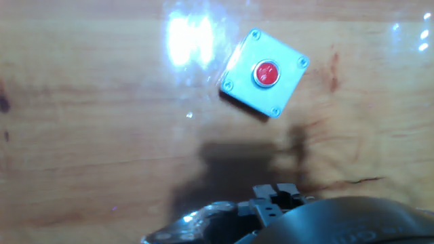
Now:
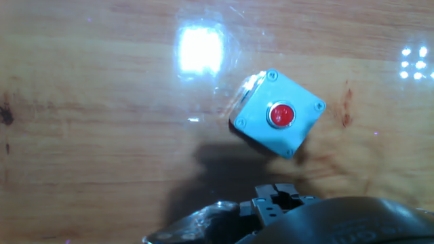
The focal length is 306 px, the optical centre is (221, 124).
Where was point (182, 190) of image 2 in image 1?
[180, 164]
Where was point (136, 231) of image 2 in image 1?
[138, 207]
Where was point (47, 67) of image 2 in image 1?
[38, 52]
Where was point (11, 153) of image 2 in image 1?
[10, 140]
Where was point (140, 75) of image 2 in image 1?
[130, 54]
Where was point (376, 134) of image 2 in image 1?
[366, 95]
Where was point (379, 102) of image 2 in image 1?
[367, 63]
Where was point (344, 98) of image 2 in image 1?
[331, 62]
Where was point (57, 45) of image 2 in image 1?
[46, 30]
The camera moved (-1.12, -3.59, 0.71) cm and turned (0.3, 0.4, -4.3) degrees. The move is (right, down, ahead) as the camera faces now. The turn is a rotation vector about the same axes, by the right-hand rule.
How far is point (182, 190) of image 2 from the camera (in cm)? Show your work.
In image 1: (180, 164)
Lens distortion: small
Without the rotation = (180, 164) rotated by (-0.3, -0.4, 4.3) degrees = (175, 162)
Disparity in y = 162 − 190 = -28 px
Pixels from centre = 162 − 124 = 38 px
Depth = (focal length × move down − pixels from centre × move ahead) / disparity = (306 × (-3.59) − 38 × 0.71) / (-28) = (-1098.54 − 26.98) / (-28) = -1125.52 / (-28) = 40.2 cm
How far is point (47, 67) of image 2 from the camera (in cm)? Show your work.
In image 1: (38, 52)
Lens distortion: small
Without the rotation = (38, 52) rotated by (-0.3, -0.4, 4.3) degrees = (41, 40)
Disparity in y = 40 − 67 = -27 px
Pixels from centre = 40 − 124 = -84 px
Depth = (focal length × move down − pixels from centre × move ahead) / disparity = (306 × (-3.59) − (-84) × 0.71) / (-27) = (-1098.54 − (-59.64)) / (-27) = -1038.9 / (-27) = 38.5 cm
